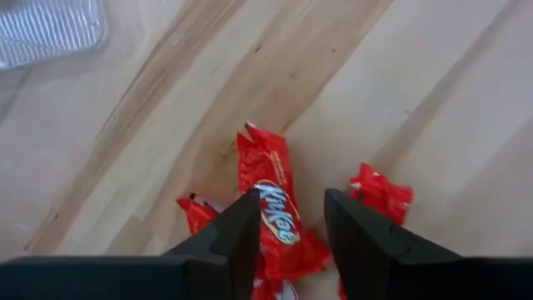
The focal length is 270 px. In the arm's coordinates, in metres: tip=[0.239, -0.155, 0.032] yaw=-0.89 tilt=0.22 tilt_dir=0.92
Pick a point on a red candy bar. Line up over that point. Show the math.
Red candy bar: pixel (296, 253)
Going straight down, the gripper lands at: (292, 185)
Gap right in the picture ~ 0.003 m
Gap up in the picture ~ -0.036 m
Picture right, in the arm's axes = (cos(yaw), sin(yaw)) = (cos(-0.89), sin(-0.89)) = (0.629, -0.777)
Picture up, in the arm's axes = (-sin(yaw), cos(yaw)) = (0.777, 0.629)
Move = gap right * picture right + gap up * picture up = 0.003 * (0.629, -0.777) + (-0.036) * (0.777, 0.629) = (-0.026, -0.025) m
New position = tip + move = (0.239, -0.155) + (-0.026, -0.025) = (0.213, -0.180) m
Distance to move = sqrt((-0.026)**2 + (-0.025)**2) = 0.036 m
Lined up before the move (within 0.02 m)? 0.036 >= 0.02, so no
